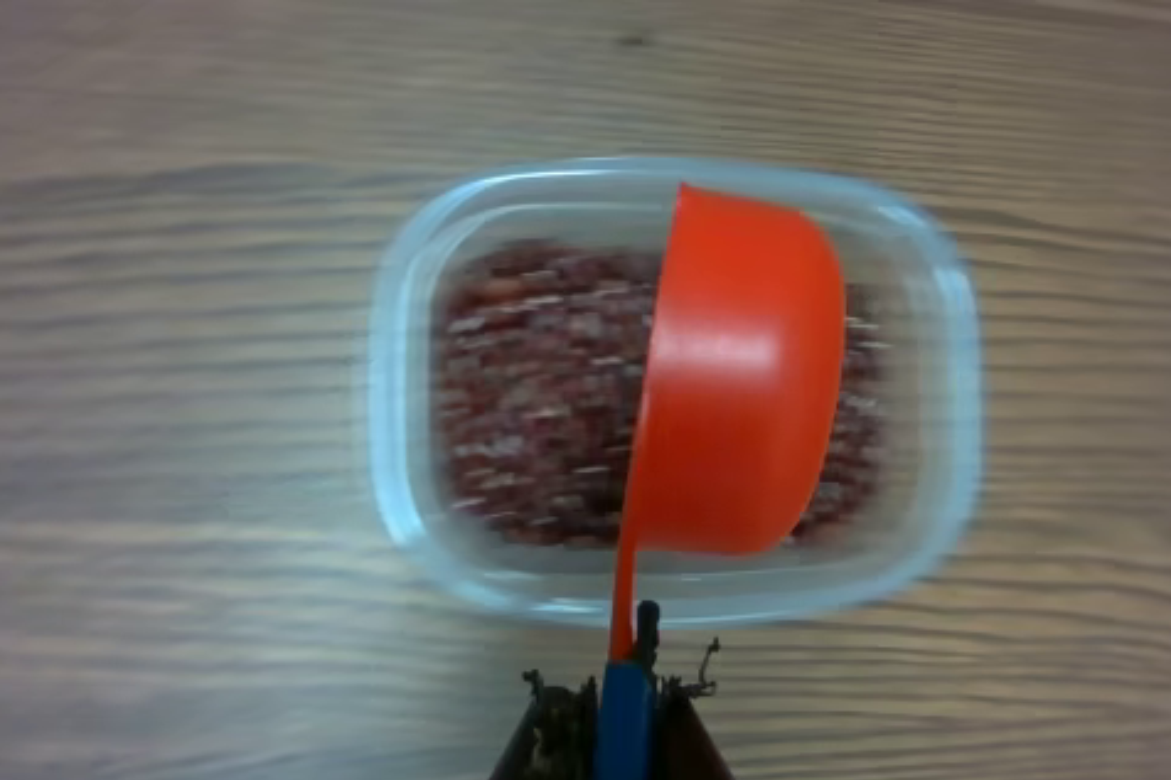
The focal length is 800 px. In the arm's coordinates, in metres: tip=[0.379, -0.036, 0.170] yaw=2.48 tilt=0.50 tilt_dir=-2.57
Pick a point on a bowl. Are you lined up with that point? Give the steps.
Bowl: pixel (596, 205)
Spot straight below the gripper: (561, 595)
Offset right in the image ~ 0.010 m
Offset up in the image ~ 0.101 m
Image right, in the arm's axes = (cos(yaw), sin(yaw)) = (cos(2.48), sin(2.48)) = (-0.789, 0.614)
Image up, in the arm's axes = (-sin(yaw), cos(yaw)) = (-0.614, -0.789)
Move = offset right * image right + offset up * image up = 0.010 * (-0.789, 0.614) + 0.101 * (-0.614, -0.789) = (-0.070, -0.074) m
Target = tip + move = (0.379, -0.036) + (-0.070, -0.074) = (0.309, -0.110) m
Distance to move = sqrt((-0.070)**2 + (-0.074)**2) = 0.102 m
Lined up (within 0.02 m)? 0.102 >= 0.02, so no
